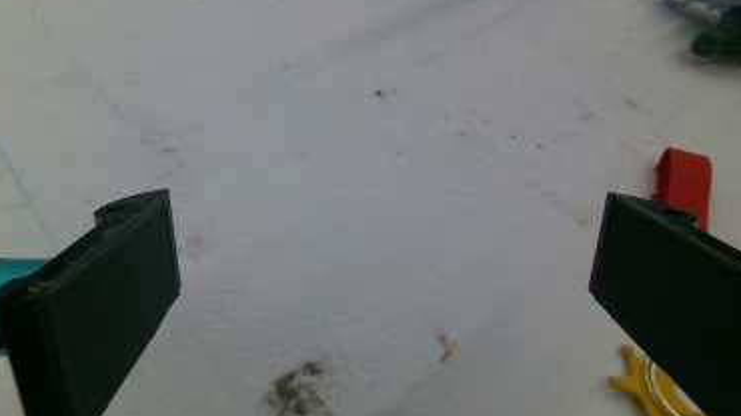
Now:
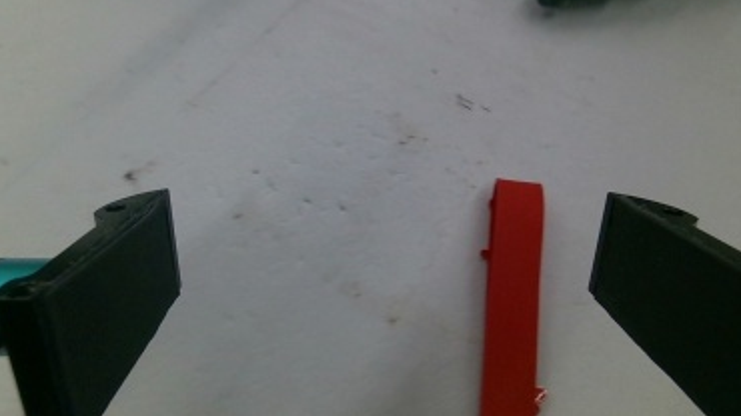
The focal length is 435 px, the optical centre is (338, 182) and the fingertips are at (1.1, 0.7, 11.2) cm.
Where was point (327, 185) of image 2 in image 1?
[528, 130]
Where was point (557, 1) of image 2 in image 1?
[711, 51]
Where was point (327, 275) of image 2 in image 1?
[531, 183]
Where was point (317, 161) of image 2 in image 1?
[519, 115]
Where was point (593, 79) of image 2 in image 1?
[737, 110]
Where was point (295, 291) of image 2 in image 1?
[507, 188]
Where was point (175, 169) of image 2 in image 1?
[413, 96]
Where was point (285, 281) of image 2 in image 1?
[499, 180]
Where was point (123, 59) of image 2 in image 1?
[369, 25]
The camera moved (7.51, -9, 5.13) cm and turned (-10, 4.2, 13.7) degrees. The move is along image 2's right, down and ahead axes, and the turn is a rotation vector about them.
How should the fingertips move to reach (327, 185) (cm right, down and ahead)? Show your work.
Same point in image 1: (528, 130)
Lens distortion: small
With the camera's turn undone = (528, 130) rotated by (10, -4.2, -13.7) degrees = (472, 12)
Shift in y = 12 - 185 = -173 px
Pixels from centre = 12 - 182 = -170 px
Depth = (focal length * move down - pixels from centre * move ahead) / shift = (435 * (-9) - (-170) * 5.13) / (-173) = (-3915 - (-872.1)) / (-173) = -3042.9 / (-173) = 17.6 cm
Right of the camera = (x - centre x) * depth / focal length = (327 - 338) * 17.6 / 435 = -0.4 cm
Down from the camera = (y - centre y) * depth / focal length = (185 - 182) * 17.6 / 435 = 0.1 cm
Offset = (right, down, depth) - fingertips = (-0.4, 0.1, 17.6) - (1.1, 0.7, 11.2) = (-1.5, -0.6, 6.4) cm
Between the fingers? no
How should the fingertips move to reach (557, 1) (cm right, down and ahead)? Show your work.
Same point in image 1: (711, 51)
Lens distortion: small
With the camera's turn undone = (711, 51) rotated by (10, -4.2, -13.7) degrees = (637, -113)
Shift in y = -113 - 1 = -114 px
Pixels from centre = -113 - 182 = -295 px
Depth = (focal length * move down - pixels from centre * move ahead) / shift = (435 * (-9) - (-295) * 5.13) / (-114) = (-3915 - (-1513.35)) / (-114) = -2401.65 / (-114) = 21.1 cm
Right of the camera ~ 10.8 cm
Down from the camera ~ -8.9 cm
Offset = (right, down, depth) - fingertips = (10.8, -8.9, 21.1) - (1.1, 0.7, 11.2) = (9.7, -9.6, 9.9) cm
Between the fingers? no
